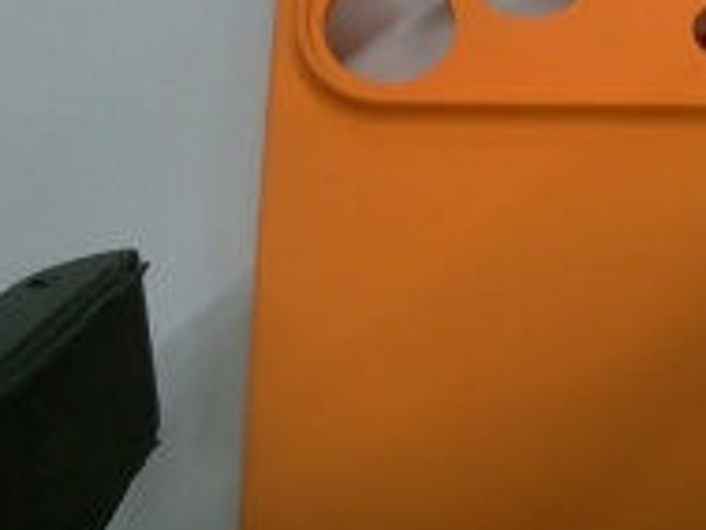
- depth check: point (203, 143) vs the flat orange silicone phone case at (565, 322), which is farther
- Point (203, 143)
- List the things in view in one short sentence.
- An orange phone case, a dark gripper finger and a pale grey surface are in view.
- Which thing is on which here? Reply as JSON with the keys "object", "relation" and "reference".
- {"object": "orange phone case", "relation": "on", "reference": "pale grey surface"}
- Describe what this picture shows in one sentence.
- A close view of part of an orange phone case with camera cutouts lying on a pale grey surface, with a dark gripper finger at the left.
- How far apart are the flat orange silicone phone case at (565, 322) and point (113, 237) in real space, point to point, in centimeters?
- 6.3 cm
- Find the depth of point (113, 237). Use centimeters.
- 11.6 cm
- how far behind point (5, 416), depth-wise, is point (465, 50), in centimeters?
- 3.4 cm
